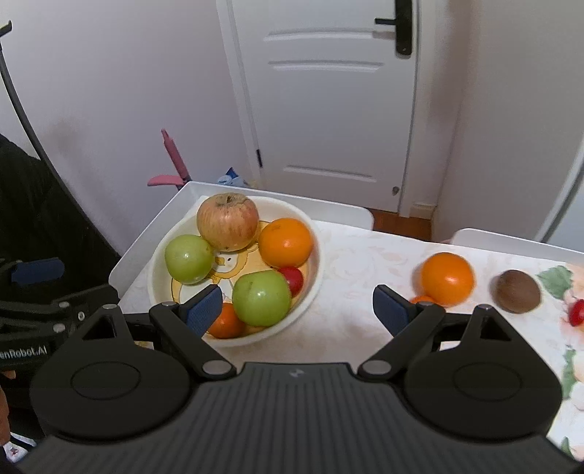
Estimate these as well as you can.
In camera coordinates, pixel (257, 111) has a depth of 49 inches.
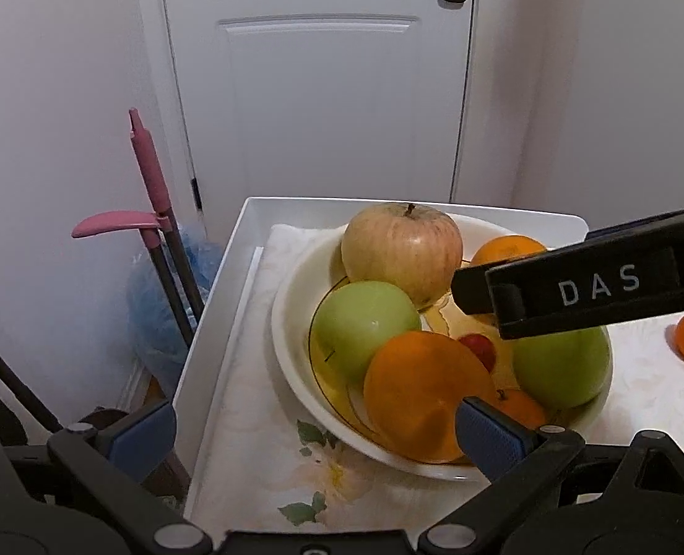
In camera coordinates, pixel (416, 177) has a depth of 51 inches.
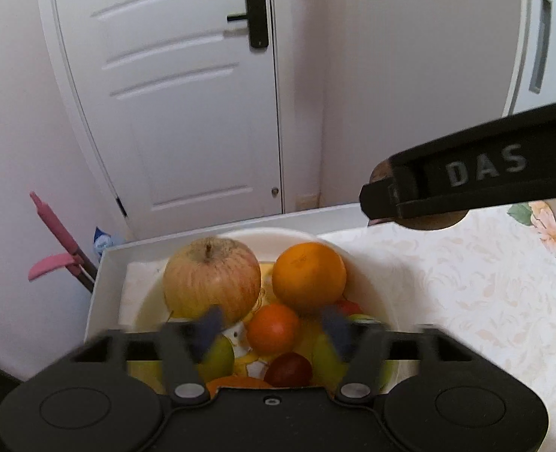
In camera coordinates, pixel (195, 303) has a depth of 7 inches.
